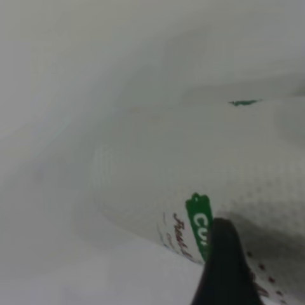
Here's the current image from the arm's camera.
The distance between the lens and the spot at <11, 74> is 28 centimeters.
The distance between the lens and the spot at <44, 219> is 27 centimeters.
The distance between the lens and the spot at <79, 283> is 26 centimeters.
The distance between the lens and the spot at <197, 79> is 22 centimeters.
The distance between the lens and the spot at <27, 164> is 28 centimeters.
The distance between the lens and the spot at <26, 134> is 28 centimeters.
